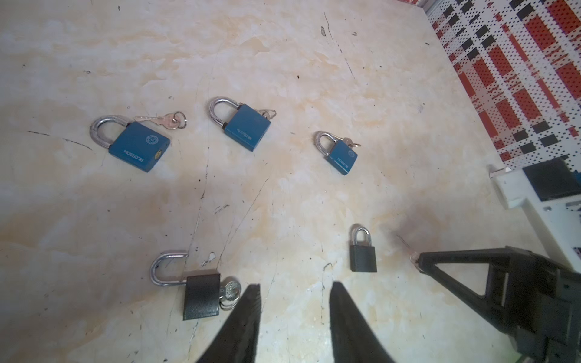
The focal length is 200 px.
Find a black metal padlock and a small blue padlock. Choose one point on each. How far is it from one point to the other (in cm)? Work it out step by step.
Black metal padlock: pixel (206, 292), depth ≈ 17.9 cm
Small blue padlock: pixel (247, 127), depth ≈ 23.9 cm
Offset in the image plane ≈ 15.1 cm
Depth offset = 23.9 − 17.9 = 6.0 cm
Distance = √(offset in the image plane² + depth offset²) = √(15.1² + 6.0²) = 16.2 cm
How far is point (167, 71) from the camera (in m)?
0.243
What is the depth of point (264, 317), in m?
0.199
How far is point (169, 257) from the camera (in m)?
0.187
